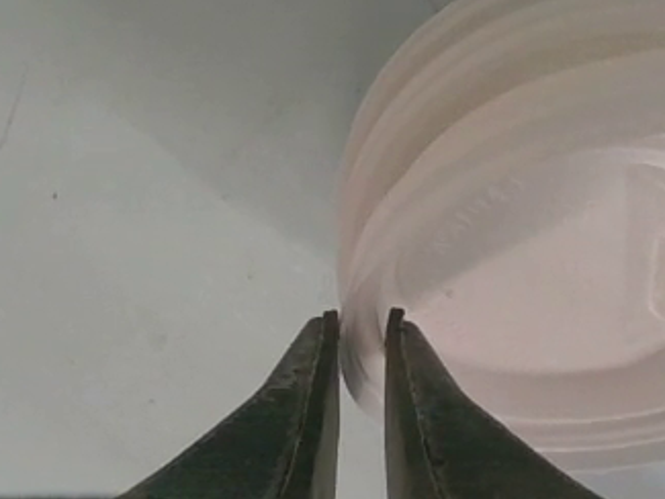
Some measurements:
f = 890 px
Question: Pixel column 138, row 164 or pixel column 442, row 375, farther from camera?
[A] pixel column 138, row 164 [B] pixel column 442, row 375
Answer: A

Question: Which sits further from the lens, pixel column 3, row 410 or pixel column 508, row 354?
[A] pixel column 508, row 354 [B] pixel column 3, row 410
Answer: B

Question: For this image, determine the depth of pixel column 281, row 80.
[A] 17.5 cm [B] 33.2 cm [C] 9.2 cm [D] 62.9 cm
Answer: A

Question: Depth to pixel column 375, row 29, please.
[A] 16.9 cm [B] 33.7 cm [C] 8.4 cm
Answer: A

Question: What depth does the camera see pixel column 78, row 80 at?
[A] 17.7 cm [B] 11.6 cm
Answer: A

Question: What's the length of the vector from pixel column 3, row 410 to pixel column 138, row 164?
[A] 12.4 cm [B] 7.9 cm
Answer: B

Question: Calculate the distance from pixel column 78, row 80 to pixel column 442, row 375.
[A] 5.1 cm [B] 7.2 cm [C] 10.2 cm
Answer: C

